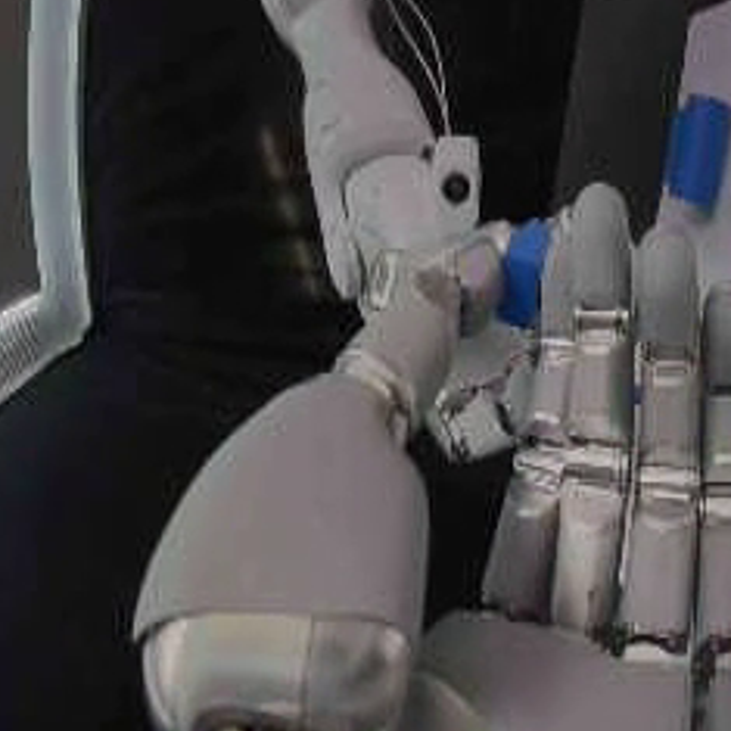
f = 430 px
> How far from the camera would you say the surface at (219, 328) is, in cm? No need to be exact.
166
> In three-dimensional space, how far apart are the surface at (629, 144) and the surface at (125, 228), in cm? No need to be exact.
184
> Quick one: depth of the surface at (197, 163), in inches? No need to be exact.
53
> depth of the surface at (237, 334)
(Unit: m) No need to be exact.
1.64
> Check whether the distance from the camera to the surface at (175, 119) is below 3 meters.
Yes
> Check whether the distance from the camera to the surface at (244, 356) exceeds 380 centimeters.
No
